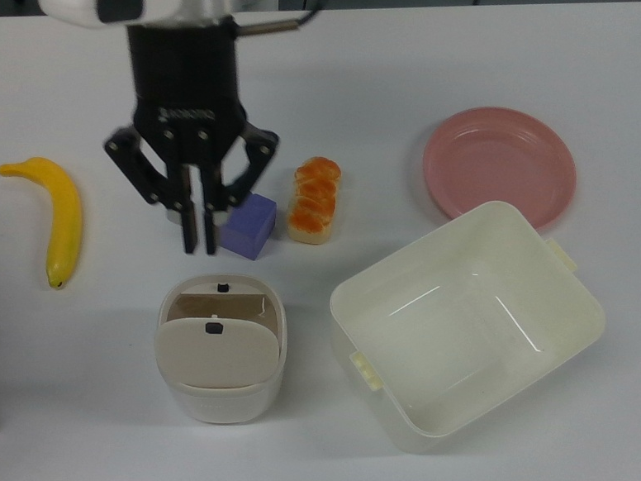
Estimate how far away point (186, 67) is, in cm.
48.9
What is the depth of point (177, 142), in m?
0.539
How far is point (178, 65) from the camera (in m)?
0.489
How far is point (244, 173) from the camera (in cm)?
54.7
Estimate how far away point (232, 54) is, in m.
0.512
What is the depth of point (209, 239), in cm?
58.0
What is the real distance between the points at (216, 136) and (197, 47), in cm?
7.1
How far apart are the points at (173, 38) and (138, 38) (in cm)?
2.7
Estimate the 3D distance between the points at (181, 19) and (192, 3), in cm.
1.9
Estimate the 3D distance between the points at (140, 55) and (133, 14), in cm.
4.5
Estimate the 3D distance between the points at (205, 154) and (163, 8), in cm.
11.1
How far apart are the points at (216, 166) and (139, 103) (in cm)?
7.4
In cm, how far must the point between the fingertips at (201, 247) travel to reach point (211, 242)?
1.9
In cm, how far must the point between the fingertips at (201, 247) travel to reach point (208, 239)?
2.0
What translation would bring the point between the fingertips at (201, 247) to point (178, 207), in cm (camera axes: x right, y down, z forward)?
-1.4, -2.9, -2.9
